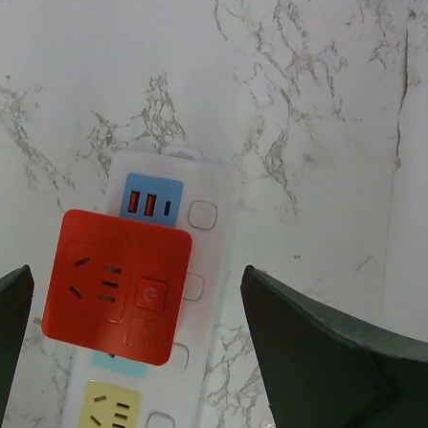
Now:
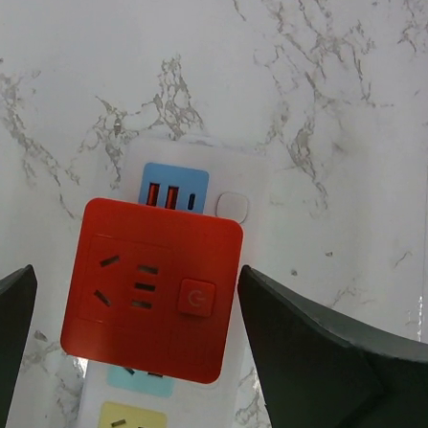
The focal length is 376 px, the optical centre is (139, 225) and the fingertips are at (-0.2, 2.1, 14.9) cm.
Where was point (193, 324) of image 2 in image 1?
[148, 316]
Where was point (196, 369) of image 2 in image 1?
[151, 354]
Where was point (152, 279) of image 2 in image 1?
[116, 278]
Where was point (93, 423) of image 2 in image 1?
[79, 398]
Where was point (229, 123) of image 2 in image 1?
[209, 135]
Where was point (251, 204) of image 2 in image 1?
[219, 212]
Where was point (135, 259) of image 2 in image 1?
[103, 261]
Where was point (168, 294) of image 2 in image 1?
[129, 291]
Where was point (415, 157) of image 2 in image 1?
[380, 168]
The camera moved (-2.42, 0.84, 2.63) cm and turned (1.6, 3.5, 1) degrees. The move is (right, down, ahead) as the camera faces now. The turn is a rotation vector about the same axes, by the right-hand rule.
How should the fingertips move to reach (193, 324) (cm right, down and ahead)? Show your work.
Same point in image 1: (148, 316)
Lens distortion: small
Without the rotation = (148, 316) rotated by (-1.6, -3.5, -1) degrees = (127, 327)
Parallax in x = 127 - 193 = -66 px
Pixels from centre = 127 - 139 = -12 px
Depth = (focal length * move right - pixels from centre * move ahead) / parallax = (376 * (-2.42) - (-12) * 2.63) / (-66) = (-909.92 - (-31.56)) / (-66) = -878.36 / (-66) = 13.3 cm
Right of the camera = (x - centre x) * depth / focal length = (193 - 139) * 13.3 / 376 = 1.9 cm
Down from the camera = (y - centre y) * depth / focal length = (324 - 225) * 13.3 / 376 = 3.5 cm
Offset = (right, down, depth) - fingertips = (1.9, 3.5, 13.3) - (-0.2, 2.1, 14.9) = (2.1, 1.4, -1.6) cm
Between the fingers? maybe
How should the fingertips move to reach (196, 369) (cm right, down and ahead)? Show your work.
Same point in image 1: (151, 354)
Lens distortion: small
Without the rotation = (151, 354) rotated by (-1.6, -3.5, -1) degrees = (130, 366)
Parallax in x = 130 - 196 = -66 px
Pixels from centre = 130 - 139 = -9 px
Depth = (focal length * move right - pixels from centre * move ahead) / parallax = (376 * (-2.42) - (-9) * 2.63) / (-66) = (-909.92 - (-23.67)) / (-66) = -886.25 / (-66) = 13.4 cm
Right of the camera = (x - centre x) * depth / focal length = (196 - 139) * 13.4 / 376 = 2.0 cm
Down from the camera = (y - centre y) * depth / focal length = (369 - 225) * 13.4 / 376 = 5.1 cm
Offset = (right, down, depth) - fingertips = (2.0, 5.1, 13.4) - (-0.2, 2.1, 14.9) = (2.2, 3.0, -1.5) cm
Between the fingers? maybe
